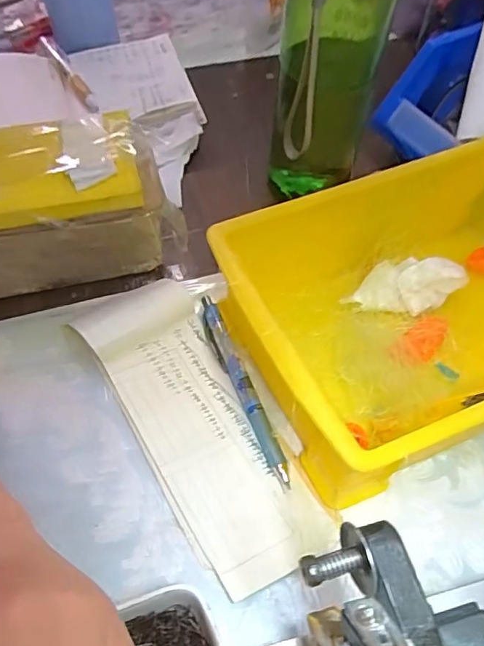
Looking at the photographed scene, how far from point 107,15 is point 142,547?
24.51 inches

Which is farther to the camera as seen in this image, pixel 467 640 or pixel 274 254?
pixel 274 254

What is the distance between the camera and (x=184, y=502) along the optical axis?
0.946 ft

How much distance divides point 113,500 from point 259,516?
88 millimetres

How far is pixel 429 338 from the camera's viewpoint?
1.156ft

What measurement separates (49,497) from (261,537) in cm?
12.8

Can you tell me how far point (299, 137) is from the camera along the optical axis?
16.21 inches

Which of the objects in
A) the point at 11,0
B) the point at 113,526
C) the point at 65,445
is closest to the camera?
the point at 113,526

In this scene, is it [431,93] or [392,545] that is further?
[431,93]

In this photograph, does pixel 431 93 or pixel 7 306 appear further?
pixel 431 93

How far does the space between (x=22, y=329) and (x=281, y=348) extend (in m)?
0.201

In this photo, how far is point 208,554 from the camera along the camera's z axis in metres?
0.269

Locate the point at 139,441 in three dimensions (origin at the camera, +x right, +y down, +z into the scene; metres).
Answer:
(-0.065, 0.076, 0.312)

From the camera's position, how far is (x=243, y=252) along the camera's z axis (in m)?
0.345

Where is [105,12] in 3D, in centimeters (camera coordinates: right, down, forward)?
(-16.0, -33.9, 66.9)

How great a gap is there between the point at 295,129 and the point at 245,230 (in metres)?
0.111

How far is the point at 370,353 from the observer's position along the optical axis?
34.9cm

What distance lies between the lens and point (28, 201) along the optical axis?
1.065 ft

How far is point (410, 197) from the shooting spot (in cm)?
37.2

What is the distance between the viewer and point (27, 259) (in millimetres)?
363

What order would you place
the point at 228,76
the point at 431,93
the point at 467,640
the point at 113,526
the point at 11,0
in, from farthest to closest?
1. the point at 11,0
2. the point at 228,76
3. the point at 431,93
4. the point at 113,526
5. the point at 467,640

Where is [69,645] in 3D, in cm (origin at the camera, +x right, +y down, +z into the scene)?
(-5.5, 10.3, 14.3)

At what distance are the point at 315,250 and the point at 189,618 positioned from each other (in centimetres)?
24.6
